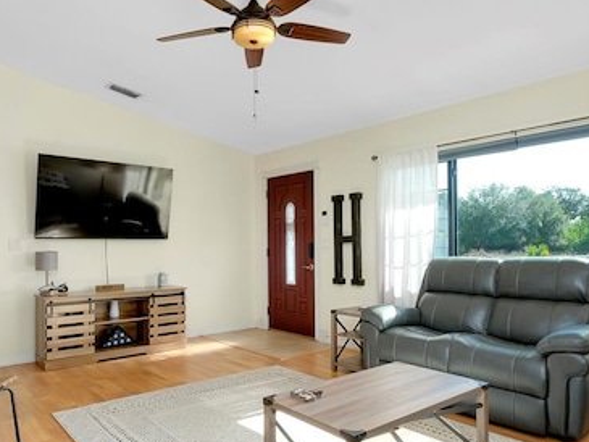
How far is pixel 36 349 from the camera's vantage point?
447 cm

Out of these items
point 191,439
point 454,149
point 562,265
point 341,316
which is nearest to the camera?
point 191,439

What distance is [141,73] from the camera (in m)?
4.39

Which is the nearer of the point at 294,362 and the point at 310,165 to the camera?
the point at 294,362

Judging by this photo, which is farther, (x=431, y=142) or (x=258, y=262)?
(x=258, y=262)

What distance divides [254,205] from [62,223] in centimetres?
258

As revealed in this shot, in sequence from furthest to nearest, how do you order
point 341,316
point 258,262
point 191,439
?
point 258,262 → point 341,316 → point 191,439

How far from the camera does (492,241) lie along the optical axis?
433 cm

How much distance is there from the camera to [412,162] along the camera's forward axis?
181 inches

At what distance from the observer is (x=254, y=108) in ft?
16.4

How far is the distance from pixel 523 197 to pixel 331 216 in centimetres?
201

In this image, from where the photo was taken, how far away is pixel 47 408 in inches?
125

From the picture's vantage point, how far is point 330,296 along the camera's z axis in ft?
17.8

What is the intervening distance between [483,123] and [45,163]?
4.06 meters

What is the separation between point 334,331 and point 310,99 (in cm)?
221

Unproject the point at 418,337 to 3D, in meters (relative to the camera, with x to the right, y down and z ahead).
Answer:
(0.88, 0.84, 3.42)

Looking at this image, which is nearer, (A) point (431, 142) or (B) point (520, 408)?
(B) point (520, 408)

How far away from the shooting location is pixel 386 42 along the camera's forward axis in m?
3.54

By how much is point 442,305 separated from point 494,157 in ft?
4.77

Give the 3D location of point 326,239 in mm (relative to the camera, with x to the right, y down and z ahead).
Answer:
(362, 223, 5502)

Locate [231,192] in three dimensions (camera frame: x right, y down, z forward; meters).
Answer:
(-0.85, -0.37, 6.28)

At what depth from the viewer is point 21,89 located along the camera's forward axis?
4533mm

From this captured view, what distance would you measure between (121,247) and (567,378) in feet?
14.1
